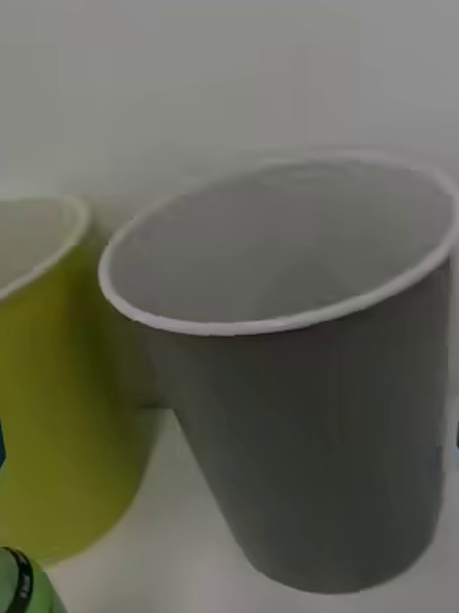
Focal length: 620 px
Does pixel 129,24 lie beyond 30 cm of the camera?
Yes
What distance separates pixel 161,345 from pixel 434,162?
23.8 cm
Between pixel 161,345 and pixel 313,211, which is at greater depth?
Pixel 313,211
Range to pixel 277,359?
28.5 cm
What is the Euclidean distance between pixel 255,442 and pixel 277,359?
6.7 cm
